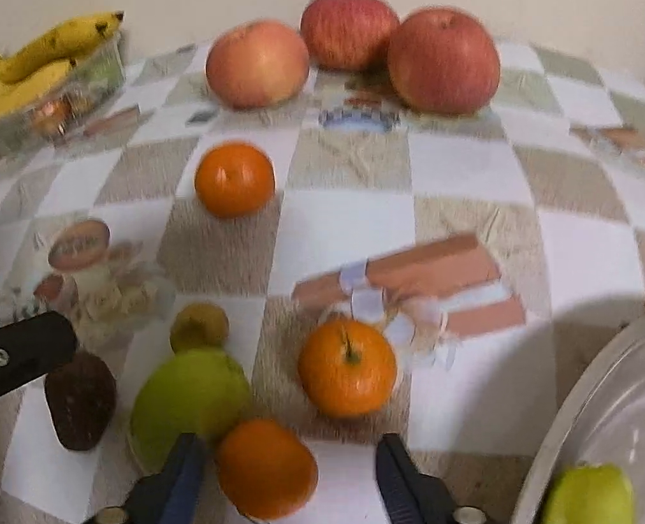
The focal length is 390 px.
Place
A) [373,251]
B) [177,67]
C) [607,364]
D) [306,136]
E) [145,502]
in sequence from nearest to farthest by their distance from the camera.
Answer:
[145,502], [607,364], [373,251], [306,136], [177,67]

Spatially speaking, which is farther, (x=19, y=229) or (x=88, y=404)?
(x=19, y=229)

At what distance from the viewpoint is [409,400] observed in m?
0.15

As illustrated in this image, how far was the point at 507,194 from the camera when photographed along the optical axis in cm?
19.5

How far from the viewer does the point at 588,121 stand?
25.3 cm

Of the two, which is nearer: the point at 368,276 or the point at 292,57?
the point at 368,276

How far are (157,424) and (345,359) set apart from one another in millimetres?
70

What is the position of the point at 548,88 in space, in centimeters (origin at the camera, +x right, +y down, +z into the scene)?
(19.4, -16.0, 27.5)

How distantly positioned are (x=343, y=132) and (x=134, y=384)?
0.617 ft

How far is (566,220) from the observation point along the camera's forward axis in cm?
18.3

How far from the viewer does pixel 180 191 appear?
0.22 metres

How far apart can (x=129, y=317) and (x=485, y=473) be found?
182 millimetres

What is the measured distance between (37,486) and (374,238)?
21.1 cm

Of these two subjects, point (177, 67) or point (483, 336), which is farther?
point (177, 67)

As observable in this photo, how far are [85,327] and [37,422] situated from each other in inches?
2.33

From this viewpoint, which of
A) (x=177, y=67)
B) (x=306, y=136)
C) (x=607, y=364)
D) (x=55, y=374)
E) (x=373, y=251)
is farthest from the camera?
(x=177, y=67)

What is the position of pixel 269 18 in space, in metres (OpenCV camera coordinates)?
(-0.047, -0.261, 0.354)

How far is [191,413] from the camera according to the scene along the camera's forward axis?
11.9cm

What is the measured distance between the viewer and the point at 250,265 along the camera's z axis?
7.45 inches

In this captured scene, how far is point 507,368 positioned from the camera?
14.9cm

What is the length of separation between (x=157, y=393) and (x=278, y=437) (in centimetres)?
4.6

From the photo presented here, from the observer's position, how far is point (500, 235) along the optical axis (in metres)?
0.18

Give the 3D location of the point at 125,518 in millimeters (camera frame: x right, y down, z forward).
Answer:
(-41, 52, 61)
